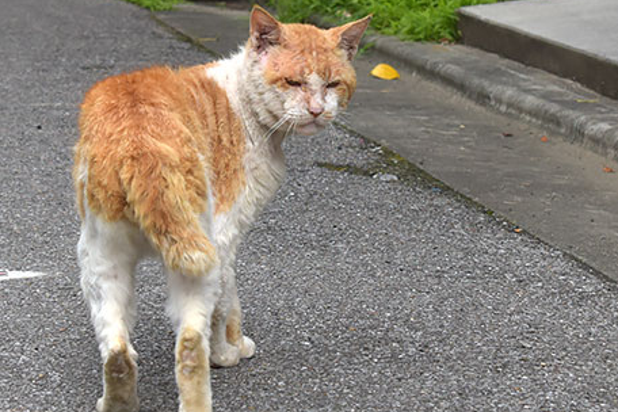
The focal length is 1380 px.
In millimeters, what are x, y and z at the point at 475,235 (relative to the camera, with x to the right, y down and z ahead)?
(545, 95, 4610)

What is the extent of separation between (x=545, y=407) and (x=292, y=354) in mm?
686

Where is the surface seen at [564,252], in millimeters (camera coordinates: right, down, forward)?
(804, 146, 4437)

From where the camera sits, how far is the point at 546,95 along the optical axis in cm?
600

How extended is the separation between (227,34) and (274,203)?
129 inches

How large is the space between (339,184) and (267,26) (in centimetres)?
192

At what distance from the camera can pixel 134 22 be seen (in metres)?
8.35

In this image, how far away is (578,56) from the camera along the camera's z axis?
611 cm

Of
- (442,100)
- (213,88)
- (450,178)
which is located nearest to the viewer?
(213,88)

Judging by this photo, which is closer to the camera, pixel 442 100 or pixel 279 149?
pixel 279 149

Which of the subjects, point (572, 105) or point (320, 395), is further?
point (572, 105)

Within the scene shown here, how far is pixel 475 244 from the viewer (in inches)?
178

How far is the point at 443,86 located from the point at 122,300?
3.79m

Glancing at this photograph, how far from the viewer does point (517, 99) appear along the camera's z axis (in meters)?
6.03

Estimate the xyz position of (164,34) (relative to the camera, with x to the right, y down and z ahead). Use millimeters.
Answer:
(-838, -997, 7979)

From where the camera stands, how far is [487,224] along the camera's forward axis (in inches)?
186

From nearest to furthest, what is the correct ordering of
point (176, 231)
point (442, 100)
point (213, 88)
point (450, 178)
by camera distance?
point (176, 231) → point (213, 88) → point (450, 178) → point (442, 100)

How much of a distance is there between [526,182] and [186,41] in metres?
3.15

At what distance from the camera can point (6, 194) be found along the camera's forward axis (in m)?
5.00

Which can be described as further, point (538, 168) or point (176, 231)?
point (538, 168)

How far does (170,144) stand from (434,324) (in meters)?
1.13

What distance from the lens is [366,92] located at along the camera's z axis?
21.7 feet

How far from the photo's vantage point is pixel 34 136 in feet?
19.0
